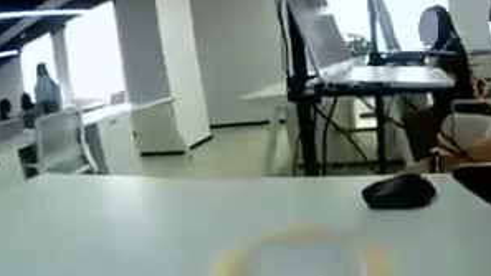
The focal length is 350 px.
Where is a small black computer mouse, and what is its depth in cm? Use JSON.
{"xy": [404, 192], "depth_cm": 42.2}
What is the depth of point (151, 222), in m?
0.48
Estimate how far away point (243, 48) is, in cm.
461.3
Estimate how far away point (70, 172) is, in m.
2.19
